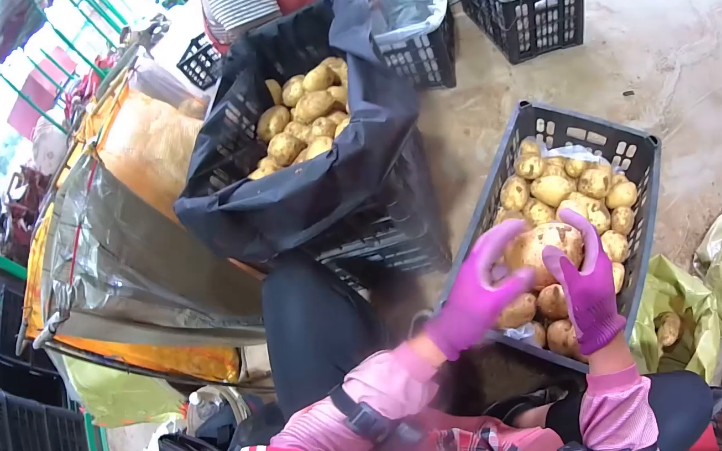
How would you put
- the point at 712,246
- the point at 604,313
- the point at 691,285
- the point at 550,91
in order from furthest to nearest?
the point at 550,91
the point at 712,246
the point at 691,285
the point at 604,313

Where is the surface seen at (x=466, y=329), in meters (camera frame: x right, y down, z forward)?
(0.111, 0.114, 0.344)

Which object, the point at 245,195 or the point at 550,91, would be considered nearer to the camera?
the point at 245,195

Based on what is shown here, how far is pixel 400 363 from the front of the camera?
1.151 ft

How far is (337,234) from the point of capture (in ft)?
2.079

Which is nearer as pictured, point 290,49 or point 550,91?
point 290,49

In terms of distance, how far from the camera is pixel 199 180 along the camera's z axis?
55.4 cm

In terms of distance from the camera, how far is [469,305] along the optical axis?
343mm

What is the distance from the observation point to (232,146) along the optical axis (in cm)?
64.6

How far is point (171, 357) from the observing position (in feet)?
2.559

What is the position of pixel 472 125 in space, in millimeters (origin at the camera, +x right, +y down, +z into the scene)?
(339, -311, 977)

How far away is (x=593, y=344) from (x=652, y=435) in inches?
5.59

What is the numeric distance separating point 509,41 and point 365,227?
33.89 inches

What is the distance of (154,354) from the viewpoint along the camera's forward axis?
734 mm

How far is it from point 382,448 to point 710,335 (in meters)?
0.629

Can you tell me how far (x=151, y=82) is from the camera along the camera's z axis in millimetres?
751

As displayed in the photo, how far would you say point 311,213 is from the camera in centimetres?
47.6

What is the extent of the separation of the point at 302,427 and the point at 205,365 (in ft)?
2.344

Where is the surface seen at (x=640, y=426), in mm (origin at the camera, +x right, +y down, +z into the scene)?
(275, 216, 214)

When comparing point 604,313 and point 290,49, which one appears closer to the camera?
point 604,313

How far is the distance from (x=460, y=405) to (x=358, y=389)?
1.680 feet

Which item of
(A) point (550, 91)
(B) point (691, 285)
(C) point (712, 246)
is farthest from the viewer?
(A) point (550, 91)

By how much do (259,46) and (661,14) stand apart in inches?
62.36
